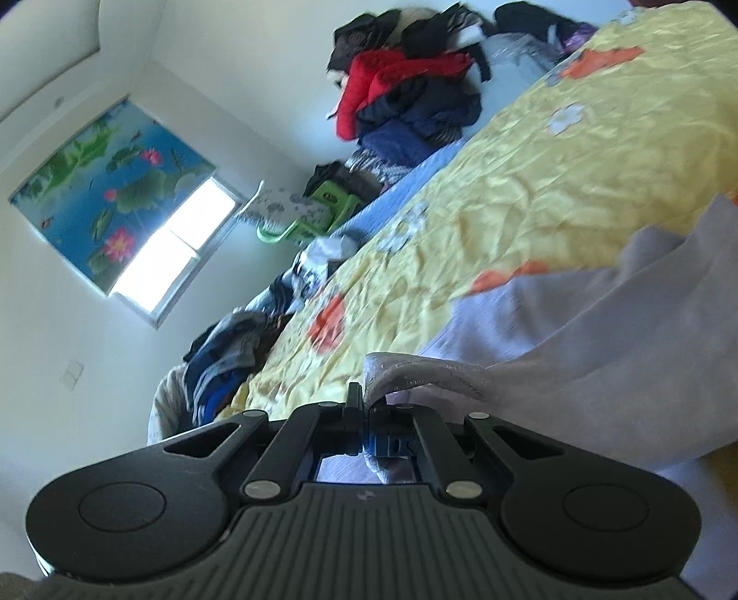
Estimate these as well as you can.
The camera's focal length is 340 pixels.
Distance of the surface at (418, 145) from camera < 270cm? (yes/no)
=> yes
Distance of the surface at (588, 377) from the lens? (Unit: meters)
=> about 0.132m
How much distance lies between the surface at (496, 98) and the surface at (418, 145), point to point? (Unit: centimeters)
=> about 39.7cm
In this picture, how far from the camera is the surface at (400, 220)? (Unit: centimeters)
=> about 50.8cm
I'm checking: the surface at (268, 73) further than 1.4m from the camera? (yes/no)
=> yes
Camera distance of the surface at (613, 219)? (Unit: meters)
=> about 0.177m
